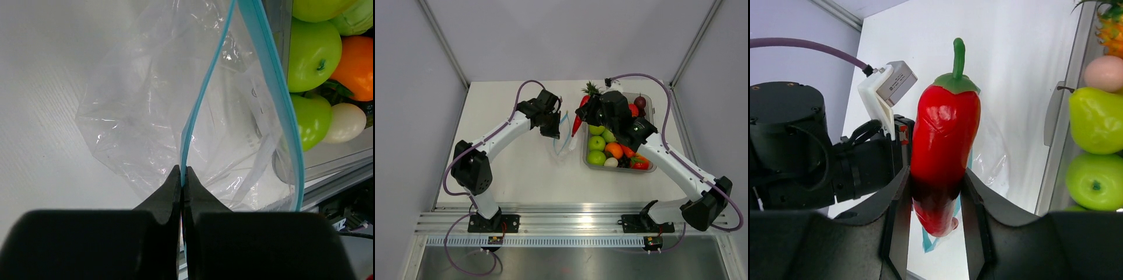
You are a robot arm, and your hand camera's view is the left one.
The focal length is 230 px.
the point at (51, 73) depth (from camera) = 221 mm
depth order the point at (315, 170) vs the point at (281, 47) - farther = the point at (315, 170)
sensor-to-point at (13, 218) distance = 266 mm
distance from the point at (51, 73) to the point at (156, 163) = 152 mm
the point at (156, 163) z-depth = 295 mm
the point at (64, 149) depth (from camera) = 253 mm
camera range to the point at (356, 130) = 276 mm
